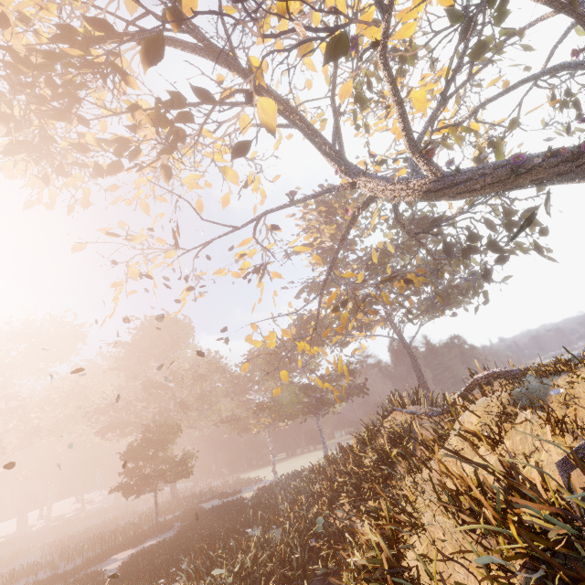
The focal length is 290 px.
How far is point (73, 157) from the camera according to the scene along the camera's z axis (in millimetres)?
15781

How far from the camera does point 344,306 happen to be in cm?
1698

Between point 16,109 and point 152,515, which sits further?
point 152,515

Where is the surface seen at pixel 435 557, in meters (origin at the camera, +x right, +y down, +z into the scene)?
(2.14, 3.97, 4.38)

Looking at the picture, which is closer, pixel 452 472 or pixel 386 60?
pixel 452 472

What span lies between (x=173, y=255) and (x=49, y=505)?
283ft

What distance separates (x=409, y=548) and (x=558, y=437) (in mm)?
3562

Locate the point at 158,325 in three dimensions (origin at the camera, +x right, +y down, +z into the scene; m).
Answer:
(-21.59, 5.38, 47.16)

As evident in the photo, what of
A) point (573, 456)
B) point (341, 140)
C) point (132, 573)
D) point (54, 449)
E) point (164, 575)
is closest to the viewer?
point (573, 456)

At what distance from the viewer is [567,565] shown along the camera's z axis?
3.54 metres

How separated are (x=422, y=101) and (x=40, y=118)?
17.3 m

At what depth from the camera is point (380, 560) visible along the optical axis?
5.71 meters

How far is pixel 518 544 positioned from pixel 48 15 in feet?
69.2

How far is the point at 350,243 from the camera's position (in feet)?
121

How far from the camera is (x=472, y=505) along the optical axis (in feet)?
18.0

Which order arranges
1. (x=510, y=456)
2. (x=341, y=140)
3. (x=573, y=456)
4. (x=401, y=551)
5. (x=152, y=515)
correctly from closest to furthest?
(x=573, y=456), (x=510, y=456), (x=401, y=551), (x=341, y=140), (x=152, y=515)

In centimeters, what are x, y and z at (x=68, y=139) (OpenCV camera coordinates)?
(-1170, -798, 1525)

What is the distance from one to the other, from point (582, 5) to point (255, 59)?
14707 millimetres

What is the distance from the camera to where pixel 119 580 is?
49.5 feet

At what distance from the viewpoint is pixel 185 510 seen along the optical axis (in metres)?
32.5

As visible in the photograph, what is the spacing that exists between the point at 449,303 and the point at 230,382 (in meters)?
36.7

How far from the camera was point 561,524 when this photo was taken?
10.9ft

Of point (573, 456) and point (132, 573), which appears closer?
point (573, 456)
